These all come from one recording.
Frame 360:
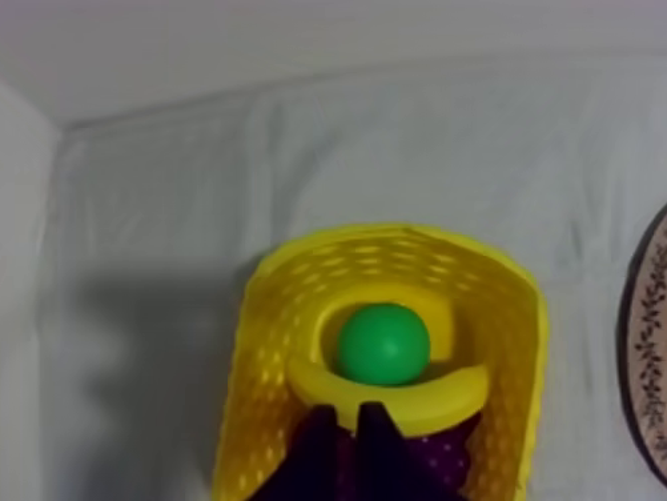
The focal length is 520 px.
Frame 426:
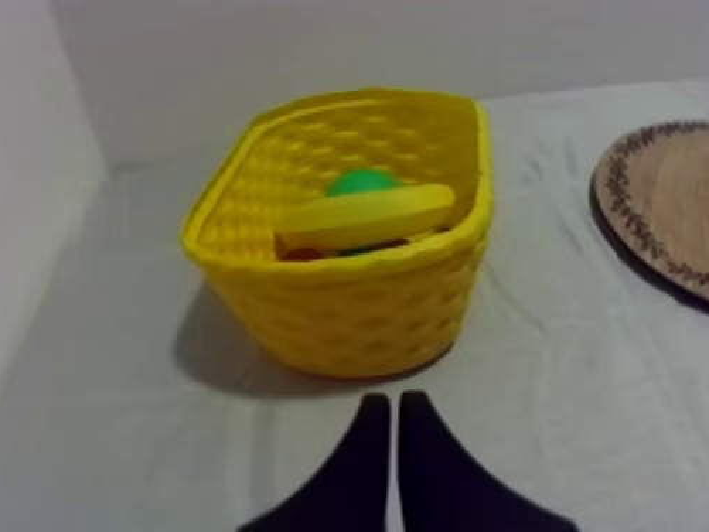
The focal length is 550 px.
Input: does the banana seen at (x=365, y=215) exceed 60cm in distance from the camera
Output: no
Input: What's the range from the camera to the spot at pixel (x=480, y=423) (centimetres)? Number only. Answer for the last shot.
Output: 29.6
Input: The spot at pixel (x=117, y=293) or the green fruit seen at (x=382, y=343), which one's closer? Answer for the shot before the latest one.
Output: green fruit seen at (x=382, y=343)
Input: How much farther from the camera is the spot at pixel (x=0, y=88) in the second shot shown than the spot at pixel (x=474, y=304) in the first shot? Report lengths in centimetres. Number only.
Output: 9.7
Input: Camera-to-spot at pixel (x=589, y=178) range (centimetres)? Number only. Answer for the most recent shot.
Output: 45.3
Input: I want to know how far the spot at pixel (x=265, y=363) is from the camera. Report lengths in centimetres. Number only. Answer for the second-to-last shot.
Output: 32.8
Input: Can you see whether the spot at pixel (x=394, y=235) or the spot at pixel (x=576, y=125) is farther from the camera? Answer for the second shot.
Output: spot at pixel (x=576, y=125)
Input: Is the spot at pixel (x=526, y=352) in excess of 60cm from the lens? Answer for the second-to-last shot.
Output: no
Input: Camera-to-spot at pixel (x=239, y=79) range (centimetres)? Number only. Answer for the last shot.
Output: 63.2
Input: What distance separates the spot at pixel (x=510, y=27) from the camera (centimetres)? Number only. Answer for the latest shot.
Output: 58.4
